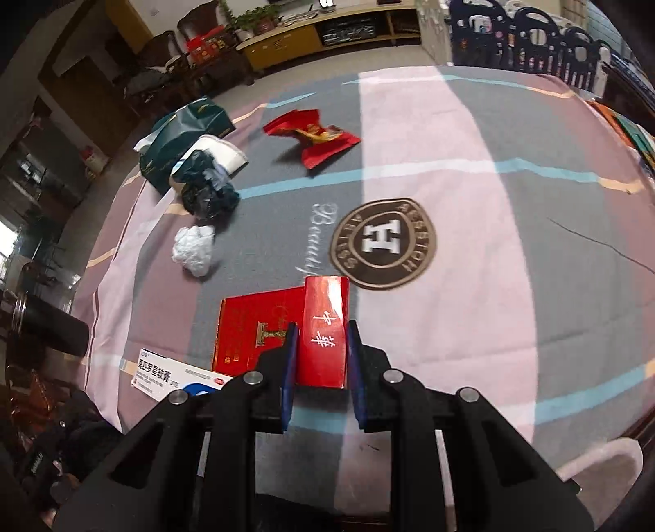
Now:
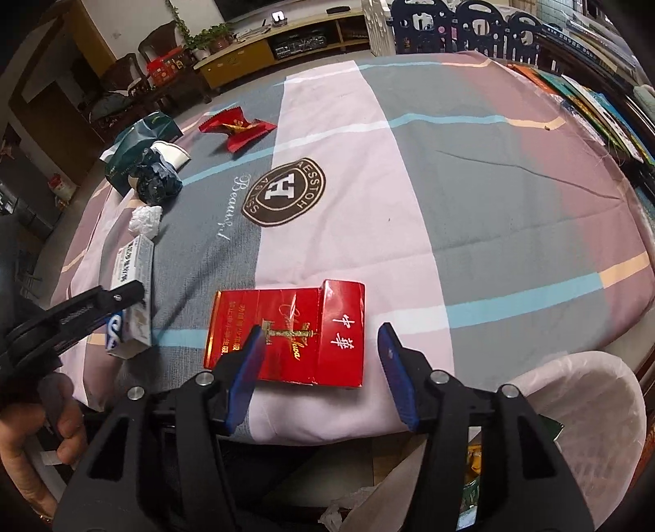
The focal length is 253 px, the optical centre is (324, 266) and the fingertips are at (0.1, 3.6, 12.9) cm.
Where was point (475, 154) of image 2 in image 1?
[577, 225]
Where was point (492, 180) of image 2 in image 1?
[590, 261]
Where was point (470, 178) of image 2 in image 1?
[573, 257]
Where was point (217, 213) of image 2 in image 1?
[293, 252]
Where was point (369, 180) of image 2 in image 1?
[483, 246]
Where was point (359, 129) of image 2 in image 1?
[465, 168]
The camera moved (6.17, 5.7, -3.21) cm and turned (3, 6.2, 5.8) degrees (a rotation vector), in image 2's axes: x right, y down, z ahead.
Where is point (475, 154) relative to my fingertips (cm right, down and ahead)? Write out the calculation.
Same point in image 1: (577, 225)
Lens distortion: significant, but it mostly cancels in the depth
Without the rotation = (577, 225) rotated by (-3, -6.2, -5.8) degrees = (522, 220)
Parallax in y = 220 − 154 = 66 px
Pixels from centre = 220 − 266 = -46 px
Depth = (focal length × move down − pixels from centre × move ahead) / parallax = (253 × 5.7 − (-46) × (-3.21)) / 66 = (1442.1 − 147.66) / 66 = 1294.44 / 66 = 19.6 cm
Right of the camera ≈ 14.7 cm
Down from the camera ≈ -10.9 cm
From the fingertips = (right, down, depth) − fingertips = (14.7, -10.9, 19.6) − (0.1, 3.6, 12.9) = (14.6, -14.5, 6.7) cm
Between the fingers? no
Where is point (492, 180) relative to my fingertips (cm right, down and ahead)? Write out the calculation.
Same point in image 1: (590, 261)
Lens distortion: too large to triangulate
Depth by eye ≈ 17.7 cm
Right of the camera ≈ 14.8 cm
Down from the camera ≈ -7.5 cm
From the fingertips = (right, down, depth) − fingertips = (14.8, -7.5, 17.7) − (0.1, 3.6, 12.9) = (14.7, -11.1, 4.8) cm
Between the fingers? no
